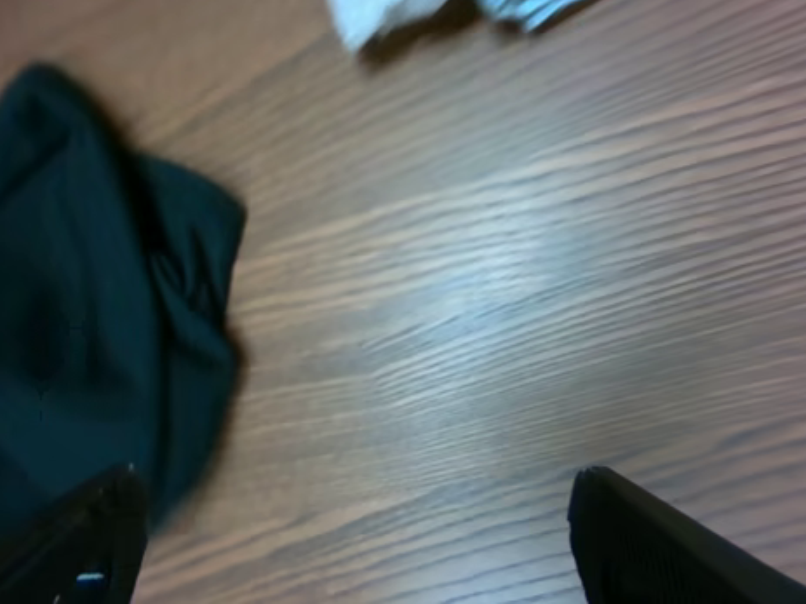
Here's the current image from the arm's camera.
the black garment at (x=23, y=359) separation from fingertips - 373 millimeters
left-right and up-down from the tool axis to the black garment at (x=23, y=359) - left: 232 millimeters, down: 135 millimeters
